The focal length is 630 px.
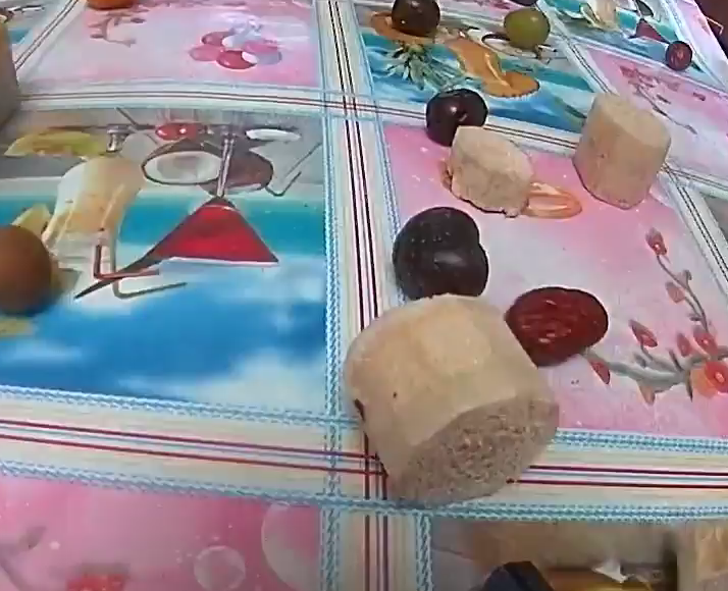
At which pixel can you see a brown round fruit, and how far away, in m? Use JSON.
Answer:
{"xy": [10, 265], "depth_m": 0.132}

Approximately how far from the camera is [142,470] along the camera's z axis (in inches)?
4.63

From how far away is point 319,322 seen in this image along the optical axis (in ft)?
0.508

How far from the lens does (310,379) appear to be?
14.2 cm

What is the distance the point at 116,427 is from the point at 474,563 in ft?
0.265

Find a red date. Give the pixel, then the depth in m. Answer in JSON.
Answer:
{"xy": [558, 321], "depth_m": 0.153}

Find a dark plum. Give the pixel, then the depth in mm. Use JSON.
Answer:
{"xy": [440, 255], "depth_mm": 155}

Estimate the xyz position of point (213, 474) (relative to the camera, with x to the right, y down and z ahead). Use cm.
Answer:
(-3.0, 3.6, 12.1)

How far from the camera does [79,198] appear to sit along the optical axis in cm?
17.5

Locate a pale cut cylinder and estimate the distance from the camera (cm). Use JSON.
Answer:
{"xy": [449, 397], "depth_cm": 10.8}

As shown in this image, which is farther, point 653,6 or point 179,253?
point 653,6

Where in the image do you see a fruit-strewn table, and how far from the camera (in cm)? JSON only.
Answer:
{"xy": [189, 31], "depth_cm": 27.4}

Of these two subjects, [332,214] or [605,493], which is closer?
[605,493]

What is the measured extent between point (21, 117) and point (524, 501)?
0.210 m

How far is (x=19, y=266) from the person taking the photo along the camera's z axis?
0.436 feet

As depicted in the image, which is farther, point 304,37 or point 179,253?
point 304,37

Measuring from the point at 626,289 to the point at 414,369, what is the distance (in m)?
0.109

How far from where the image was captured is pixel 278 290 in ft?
0.525

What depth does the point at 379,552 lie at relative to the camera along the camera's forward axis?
4.54 inches

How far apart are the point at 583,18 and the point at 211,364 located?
0.399m

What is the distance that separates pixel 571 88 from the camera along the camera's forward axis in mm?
299

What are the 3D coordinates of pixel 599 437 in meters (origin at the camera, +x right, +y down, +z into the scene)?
(0.060, 0.033, 0.147)
